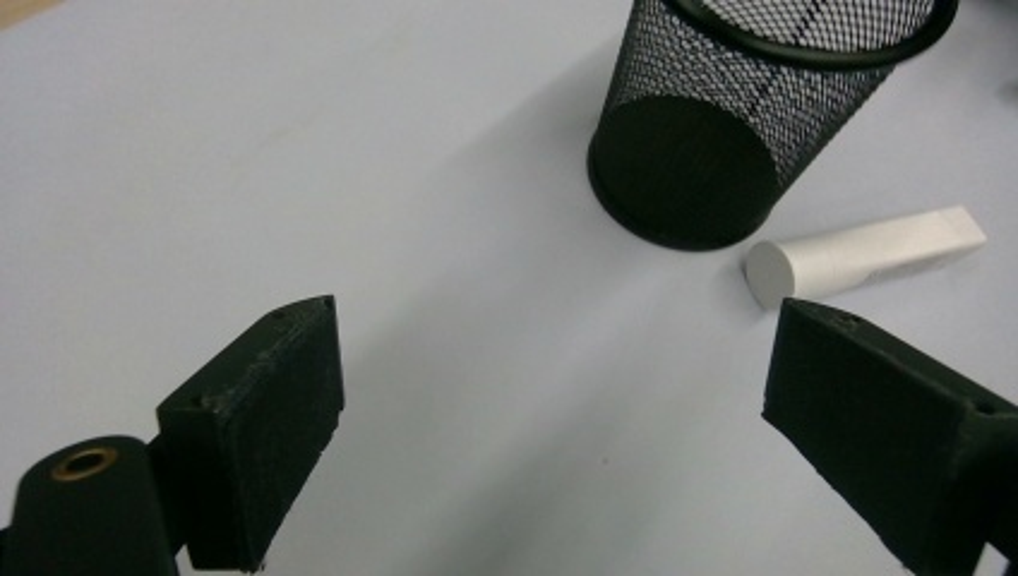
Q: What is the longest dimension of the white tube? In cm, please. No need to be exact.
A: 9 cm.
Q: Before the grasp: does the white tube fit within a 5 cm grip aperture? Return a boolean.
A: True
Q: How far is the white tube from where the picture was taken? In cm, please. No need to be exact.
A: 19 cm.
